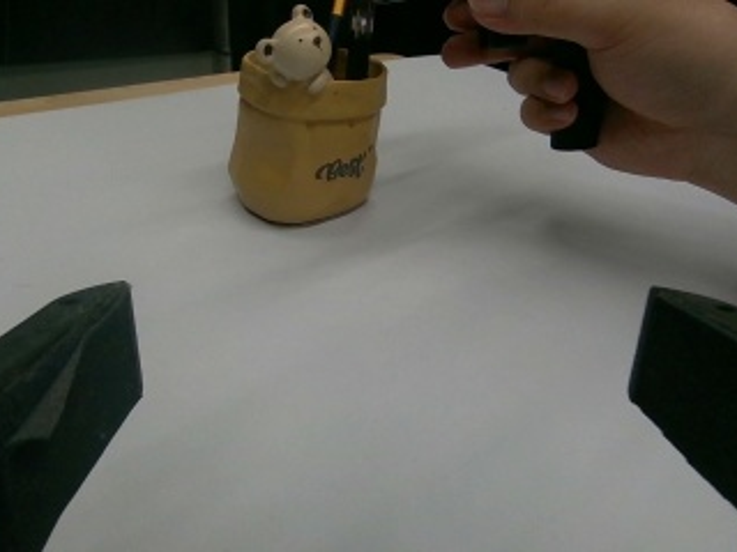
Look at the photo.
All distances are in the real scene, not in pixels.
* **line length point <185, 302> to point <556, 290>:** 181 mm
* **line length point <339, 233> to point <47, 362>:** 222 mm
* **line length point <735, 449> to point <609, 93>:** 207 mm
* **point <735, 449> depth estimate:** 77 mm
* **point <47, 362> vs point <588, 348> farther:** point <588, 348>
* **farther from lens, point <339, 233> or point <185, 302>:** point <339, 233>
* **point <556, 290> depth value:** 259 mm
